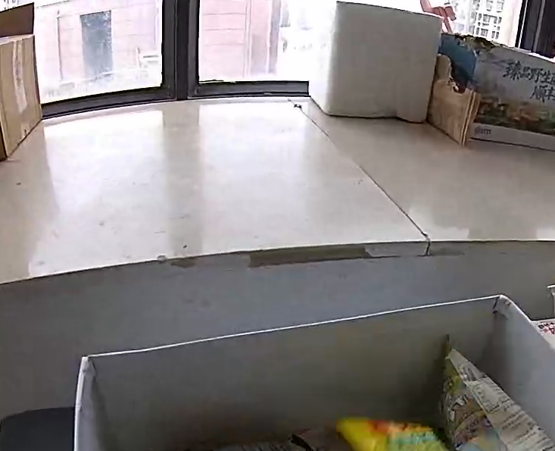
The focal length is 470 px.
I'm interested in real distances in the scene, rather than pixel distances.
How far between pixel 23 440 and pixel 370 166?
434 millimetres

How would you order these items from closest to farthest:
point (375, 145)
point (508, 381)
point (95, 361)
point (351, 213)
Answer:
point (95, 361), point (508, 381), point (351, 213), point (375, 145)

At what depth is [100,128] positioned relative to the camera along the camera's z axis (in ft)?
2.085

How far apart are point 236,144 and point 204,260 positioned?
10.21 inches

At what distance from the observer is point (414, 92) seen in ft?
2.245

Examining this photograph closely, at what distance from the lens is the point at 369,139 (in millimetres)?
597

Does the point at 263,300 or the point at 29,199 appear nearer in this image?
the point at 263,300

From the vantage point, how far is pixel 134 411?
0.865ft

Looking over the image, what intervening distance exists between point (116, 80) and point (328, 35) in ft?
1.255

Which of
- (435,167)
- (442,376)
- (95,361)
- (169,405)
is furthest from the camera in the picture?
(435,167)

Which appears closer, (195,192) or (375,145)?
(195,192)

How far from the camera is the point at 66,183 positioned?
1.482ft

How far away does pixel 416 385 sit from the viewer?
316mm

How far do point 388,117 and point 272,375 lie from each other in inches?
21.20

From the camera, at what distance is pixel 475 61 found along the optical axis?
1.988ft

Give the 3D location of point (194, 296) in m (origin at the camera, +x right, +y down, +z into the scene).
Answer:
(-0.060, 0.050, 0.331)

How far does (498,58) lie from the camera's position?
60.1cm

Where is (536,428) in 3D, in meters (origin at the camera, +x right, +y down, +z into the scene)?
(0.170, 0.124, 0.248)

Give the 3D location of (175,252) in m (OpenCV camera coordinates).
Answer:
(-0.072, 0.017, 0.325)

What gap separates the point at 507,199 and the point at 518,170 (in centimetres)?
13.3

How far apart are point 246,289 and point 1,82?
0.467 meters

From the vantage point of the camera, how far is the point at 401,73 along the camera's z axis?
2.189 feet
